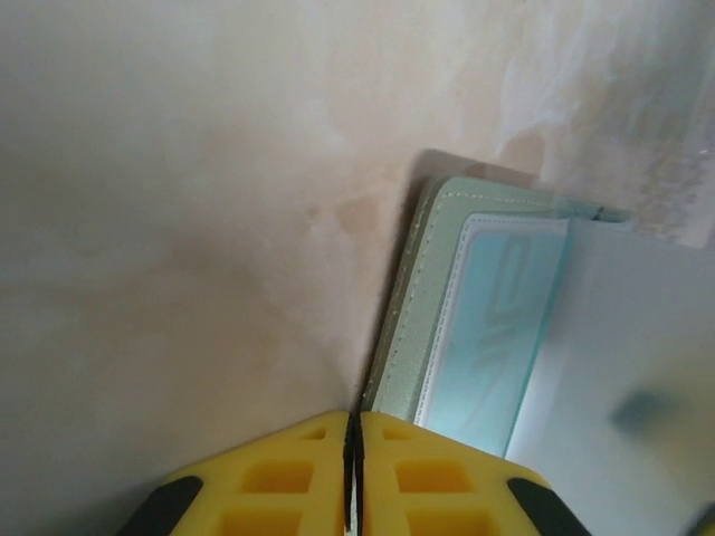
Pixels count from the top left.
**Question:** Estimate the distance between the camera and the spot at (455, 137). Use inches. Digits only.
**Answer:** 3.5

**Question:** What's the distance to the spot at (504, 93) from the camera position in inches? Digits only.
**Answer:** 3.7

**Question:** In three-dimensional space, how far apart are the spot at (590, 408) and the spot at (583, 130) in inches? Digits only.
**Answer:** 3.3

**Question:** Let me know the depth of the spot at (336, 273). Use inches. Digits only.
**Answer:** 3.0

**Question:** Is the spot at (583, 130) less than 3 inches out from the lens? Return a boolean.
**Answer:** False

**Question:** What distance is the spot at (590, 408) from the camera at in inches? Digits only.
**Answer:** 5.1

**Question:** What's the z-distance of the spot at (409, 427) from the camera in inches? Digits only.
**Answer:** 3.2

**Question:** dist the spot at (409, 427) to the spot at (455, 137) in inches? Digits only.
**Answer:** 2.2

